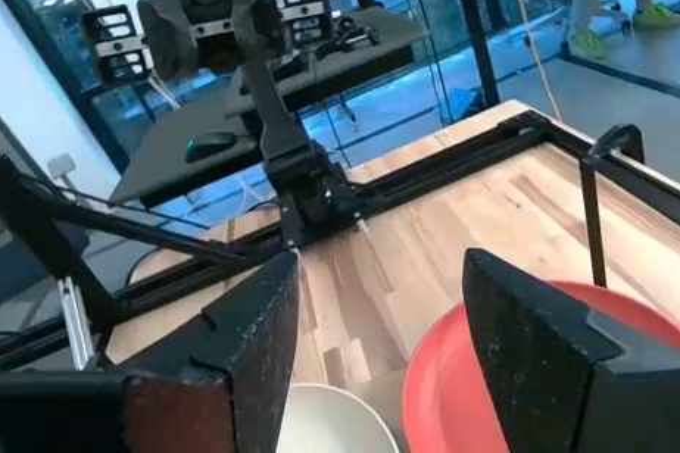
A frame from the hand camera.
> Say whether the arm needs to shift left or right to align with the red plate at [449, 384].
Right.
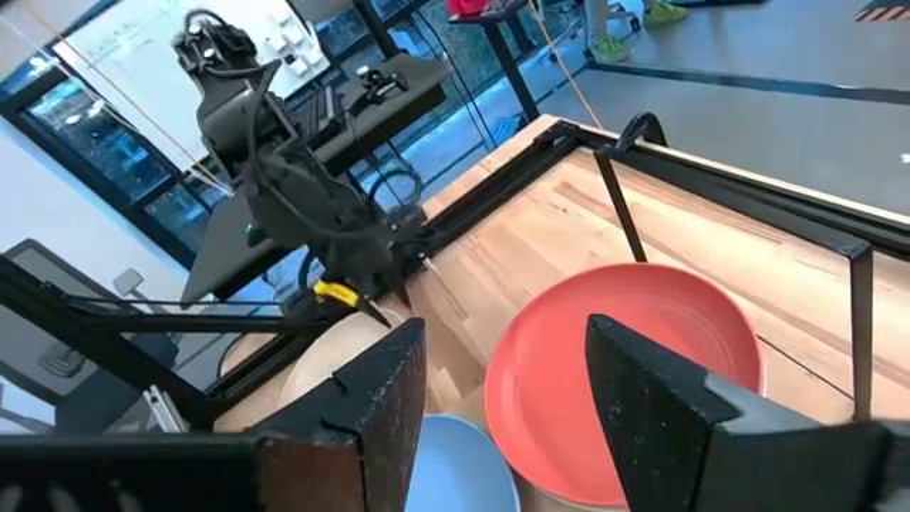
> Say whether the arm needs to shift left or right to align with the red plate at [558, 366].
Right.
